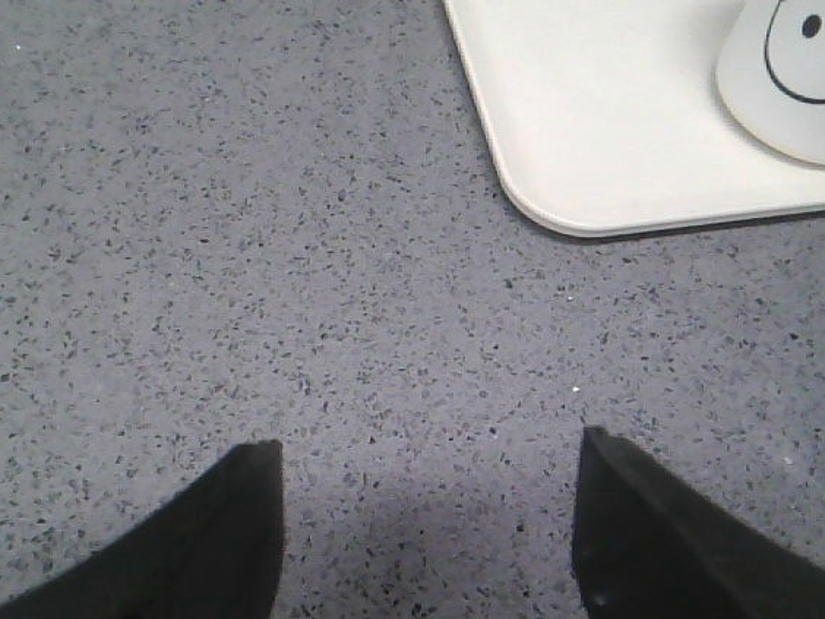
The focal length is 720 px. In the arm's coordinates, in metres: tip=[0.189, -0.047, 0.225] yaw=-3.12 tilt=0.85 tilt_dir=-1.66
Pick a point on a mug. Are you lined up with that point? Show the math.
Mug: pixel (818, 81)
Spot straight below the gripper: (370, 608)
Error right in the picture ≈ 0.159 m
Error up in the picture ≈ 0.191 m
Picture right, in the arm's axes = (cos(yaw), sin(yaw)) = (cos(-3.12), sin(-3.12)) = (-1.000, -0.022)
Picture up, in the arm's axes = (-sin(yaw), cos(yaw)) = (0.022, -1.000)
Move = error right · picture right + error up · picture up = 0.159 · (-1.000, -0.022) + 0.191 · (0.022, -1.000) = (-0.155, -0.194) m
Goal = tip + move = (0.189, -0.047) + (-0.155, -0.194) = (0.034, -0.241) m
Length of the move = √((-0.155)² + (-0.194)²) = 0.248 m
Lined up (within 0.02 m)? 0.248 ≥ 0.02, so no
